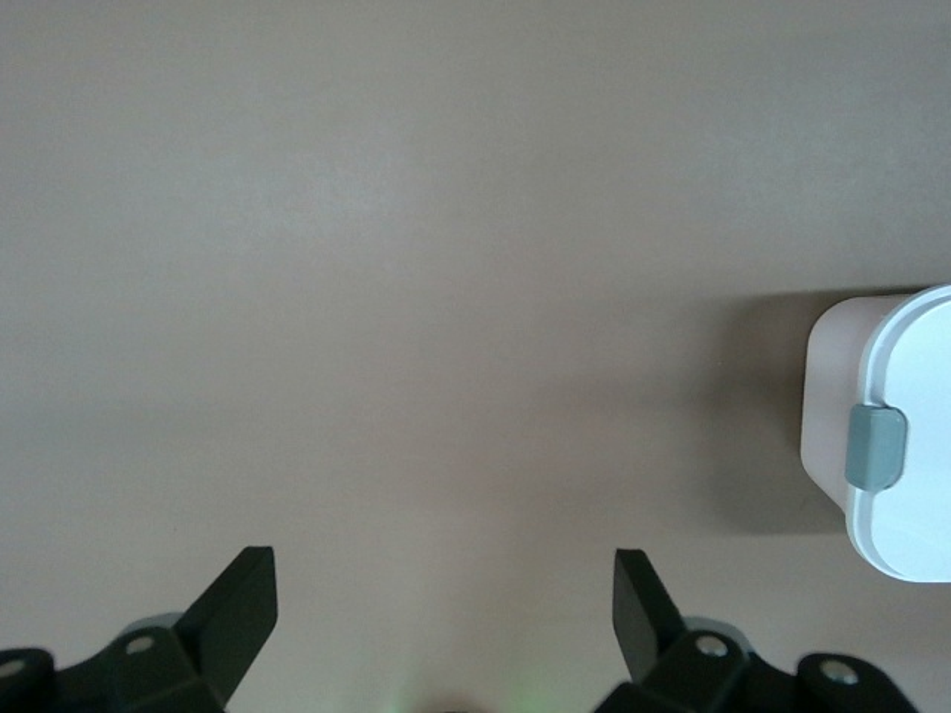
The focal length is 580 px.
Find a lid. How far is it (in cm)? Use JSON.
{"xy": [899, 427], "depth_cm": 41.9}
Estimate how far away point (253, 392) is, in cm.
60.3
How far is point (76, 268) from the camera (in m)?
0.581
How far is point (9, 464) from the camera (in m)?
0.631
